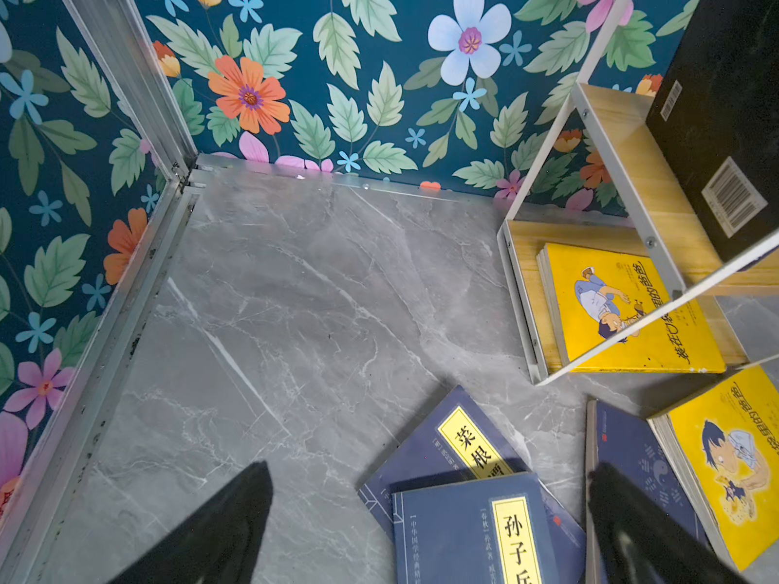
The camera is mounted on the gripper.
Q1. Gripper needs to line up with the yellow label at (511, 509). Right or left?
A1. Right.

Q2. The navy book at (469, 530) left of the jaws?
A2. No.

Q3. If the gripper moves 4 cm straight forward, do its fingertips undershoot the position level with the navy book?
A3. Yes.

